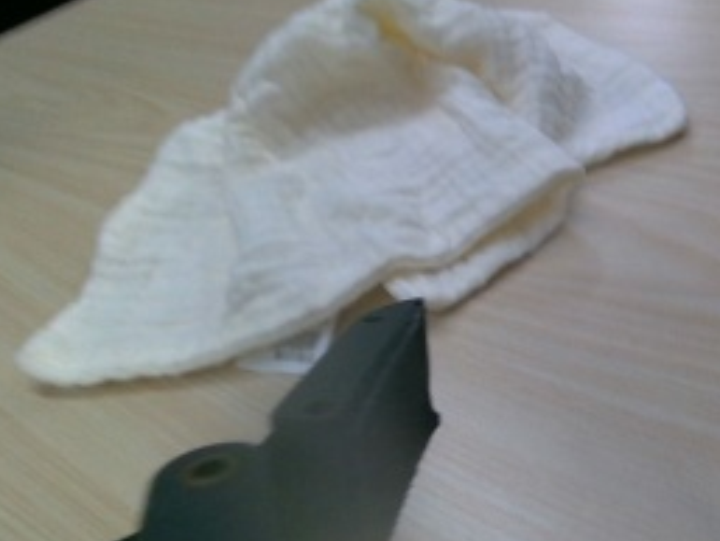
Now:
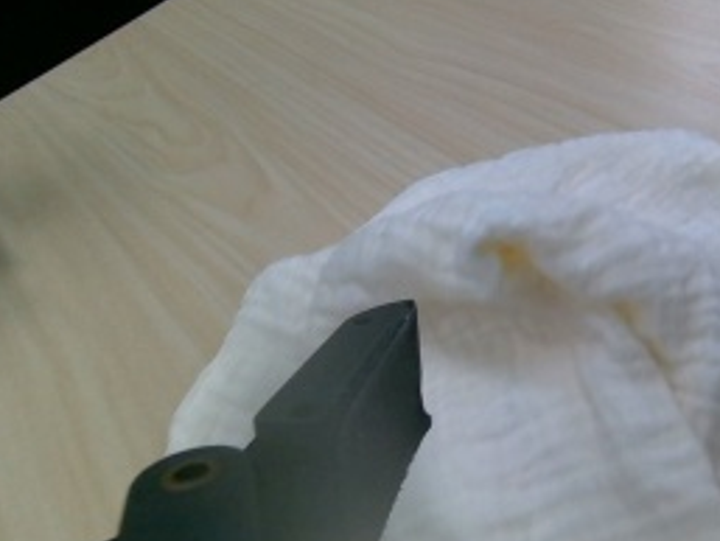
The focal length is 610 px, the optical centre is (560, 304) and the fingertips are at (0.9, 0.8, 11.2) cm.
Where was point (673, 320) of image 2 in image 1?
[504, 58]
